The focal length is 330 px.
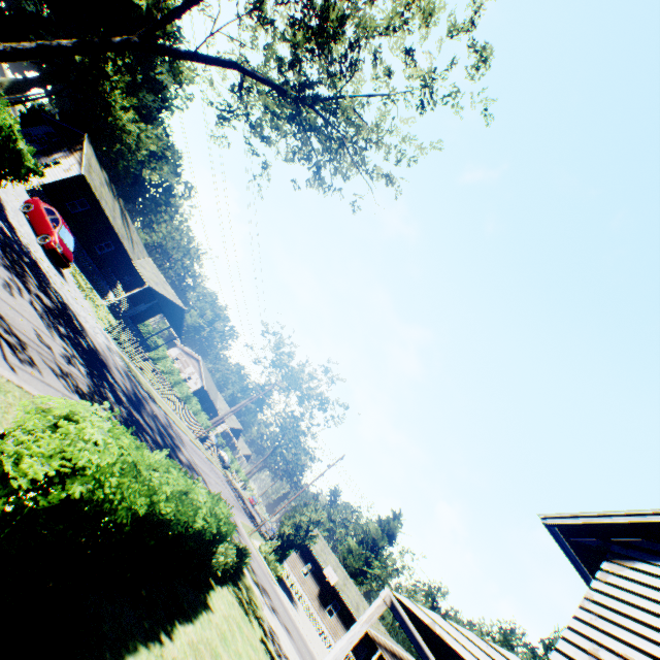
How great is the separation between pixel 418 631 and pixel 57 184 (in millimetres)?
38169

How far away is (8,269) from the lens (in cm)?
1075

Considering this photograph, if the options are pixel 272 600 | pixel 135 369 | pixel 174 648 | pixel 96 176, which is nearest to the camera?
pixel 174 648

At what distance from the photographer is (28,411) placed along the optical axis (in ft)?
10.7

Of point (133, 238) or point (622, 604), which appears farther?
point (133, 238)

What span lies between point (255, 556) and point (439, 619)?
23880 mm

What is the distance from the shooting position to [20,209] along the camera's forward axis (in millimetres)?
19469

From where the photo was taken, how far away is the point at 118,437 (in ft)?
13.9

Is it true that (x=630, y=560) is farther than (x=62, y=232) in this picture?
No

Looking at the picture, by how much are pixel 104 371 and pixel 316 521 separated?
28465 millimetres

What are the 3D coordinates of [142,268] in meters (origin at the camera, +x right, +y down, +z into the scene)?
(-20.92, -6.86, 36.88)

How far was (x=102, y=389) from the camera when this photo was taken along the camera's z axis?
13000 mm

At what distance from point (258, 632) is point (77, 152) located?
128ft

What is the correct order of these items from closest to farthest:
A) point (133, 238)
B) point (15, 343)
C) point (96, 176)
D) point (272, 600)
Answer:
point (15, 343)
point (272, 600)
point (96, 176)
point (133, 238)

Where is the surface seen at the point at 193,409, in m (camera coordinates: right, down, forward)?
(-18.41, 10.77, 44.47)

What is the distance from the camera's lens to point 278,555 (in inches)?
1391

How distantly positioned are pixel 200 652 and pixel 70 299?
1694cm

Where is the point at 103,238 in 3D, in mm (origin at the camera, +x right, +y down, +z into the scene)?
(-23043, -9291, 33594)

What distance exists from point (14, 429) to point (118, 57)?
68.3m

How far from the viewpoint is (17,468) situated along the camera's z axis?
2.83 m

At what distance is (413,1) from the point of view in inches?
572

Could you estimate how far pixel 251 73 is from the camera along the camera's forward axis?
677 inches

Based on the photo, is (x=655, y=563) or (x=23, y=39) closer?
(x=655, y=563)
